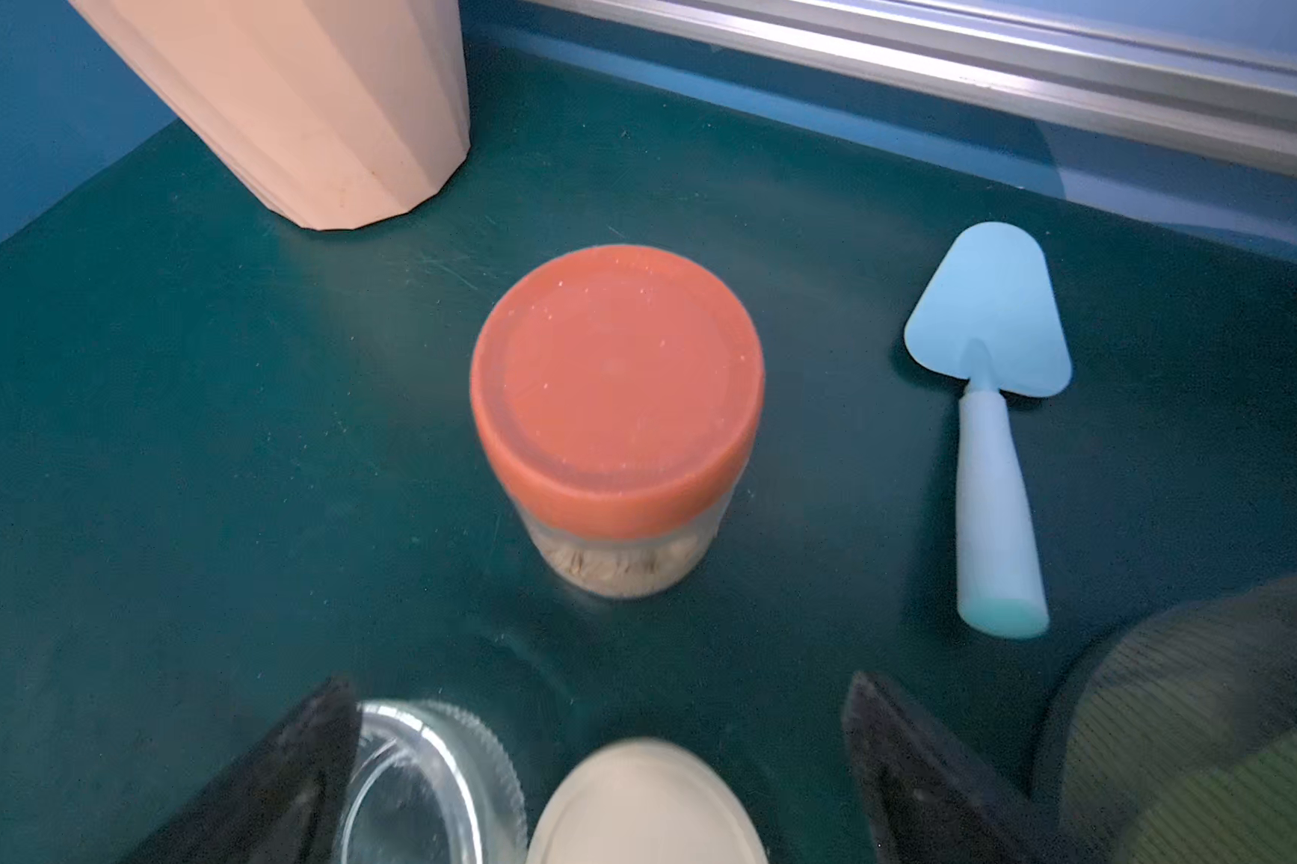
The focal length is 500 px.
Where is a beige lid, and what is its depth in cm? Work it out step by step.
Location: (645, 827)
Endpoints: (541, 818), (748, 818)
Apparent size = 748 - 541 = 207 px
True size: about 6.9 cm
Distance = focal length * true size / apparent size = 500 * 6.9 / 207 = 16.7 cm
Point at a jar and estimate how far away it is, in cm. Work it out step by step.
Location: (615, 378)
Endpoints: (474, 354), (742, 470)
Apparent size = sqrt((742 - 474)^2 + (470 - 354)^2) = 292 px
True size: about 7.7 cm
Distance = focal length * true size / apparent size = 500 * 7.7 / 292 = 13.2 cm
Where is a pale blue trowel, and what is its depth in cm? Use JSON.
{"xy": [984, 325], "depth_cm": 25.9}
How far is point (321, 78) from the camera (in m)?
0.244
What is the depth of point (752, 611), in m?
0.209
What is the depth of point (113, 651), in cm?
21.7
